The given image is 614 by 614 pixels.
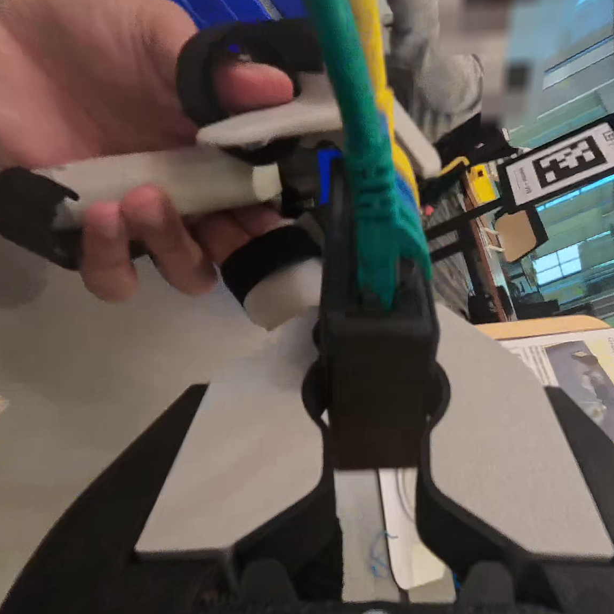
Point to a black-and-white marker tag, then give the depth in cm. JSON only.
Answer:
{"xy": [572, 156], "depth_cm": 101.2}

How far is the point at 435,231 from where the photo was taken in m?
1.210

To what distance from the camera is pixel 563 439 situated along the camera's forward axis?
71 millimetres

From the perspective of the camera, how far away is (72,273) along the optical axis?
0.296 meters

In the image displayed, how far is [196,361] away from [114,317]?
0.220ft

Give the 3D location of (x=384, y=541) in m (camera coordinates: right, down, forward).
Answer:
(0.093, 0.270, 0.459)

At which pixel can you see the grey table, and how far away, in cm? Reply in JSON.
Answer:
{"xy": [34, 522], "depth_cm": 22.6}

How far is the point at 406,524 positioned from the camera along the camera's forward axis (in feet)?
1.654

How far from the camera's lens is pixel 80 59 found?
0.614 ft

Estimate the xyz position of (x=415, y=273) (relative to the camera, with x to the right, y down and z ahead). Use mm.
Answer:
(23, -6, 86)

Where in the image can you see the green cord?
(369, 184)

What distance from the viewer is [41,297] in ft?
0.904

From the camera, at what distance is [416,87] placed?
3.095 ft

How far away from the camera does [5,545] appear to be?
0.701 ft
